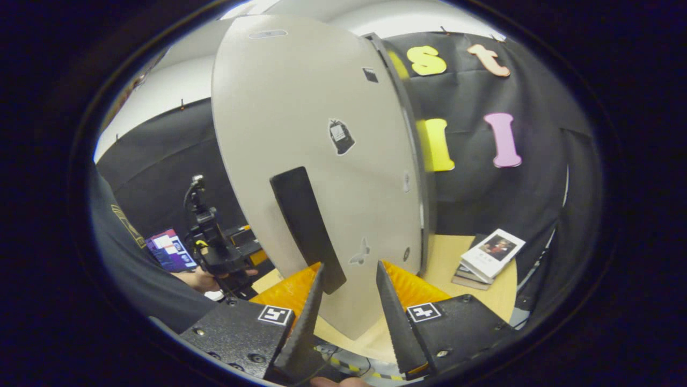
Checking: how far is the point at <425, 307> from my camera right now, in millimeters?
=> 65
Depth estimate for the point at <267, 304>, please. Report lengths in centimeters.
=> 7.5
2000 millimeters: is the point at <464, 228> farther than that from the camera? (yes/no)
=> no
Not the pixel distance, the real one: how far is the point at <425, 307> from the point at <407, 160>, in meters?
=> 0.319
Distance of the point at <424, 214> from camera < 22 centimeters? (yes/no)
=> no
